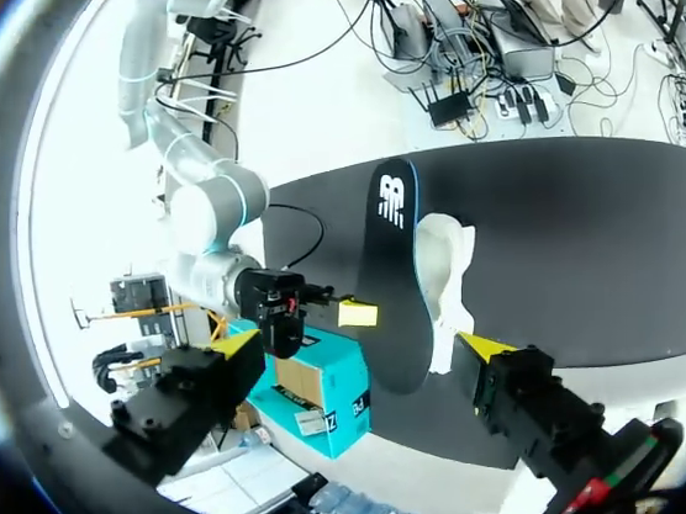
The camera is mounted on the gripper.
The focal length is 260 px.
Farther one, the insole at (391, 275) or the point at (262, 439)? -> Looks like the point at (262, 439).
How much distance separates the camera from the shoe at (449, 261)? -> Approximately 36.5cm.
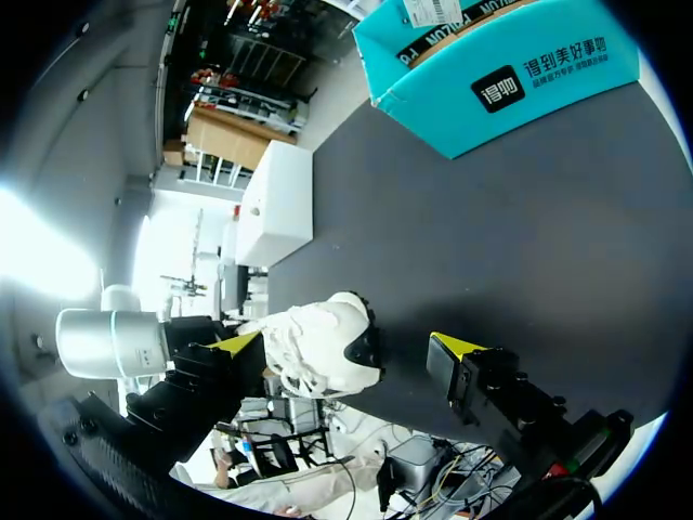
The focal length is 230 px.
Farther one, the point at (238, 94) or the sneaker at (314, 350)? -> Looks like the point at (238, 94).
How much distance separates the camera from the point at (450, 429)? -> Approximately 23.2cm.
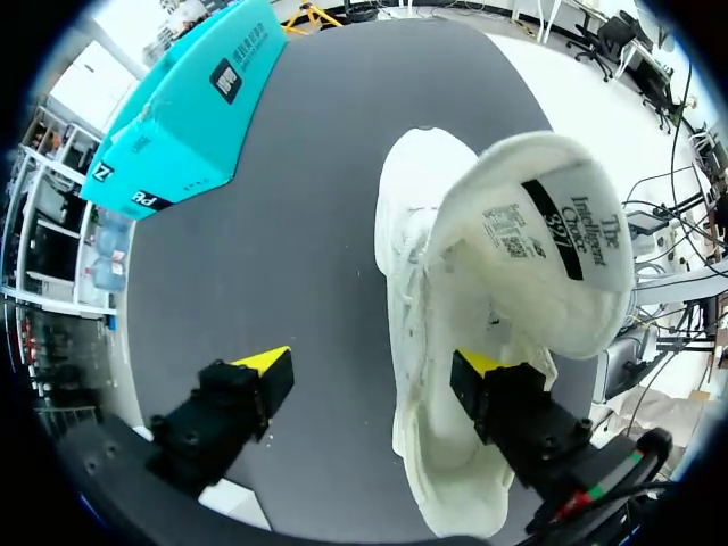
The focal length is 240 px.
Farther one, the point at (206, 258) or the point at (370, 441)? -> Looks like the point at (206, 258).
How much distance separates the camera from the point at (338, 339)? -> Approximately 19.9cm.
